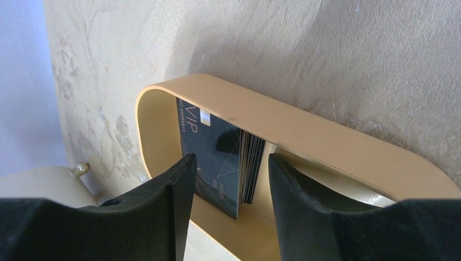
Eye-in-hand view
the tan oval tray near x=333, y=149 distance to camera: 0.09 metres
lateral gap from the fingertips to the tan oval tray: right 0.04 metres
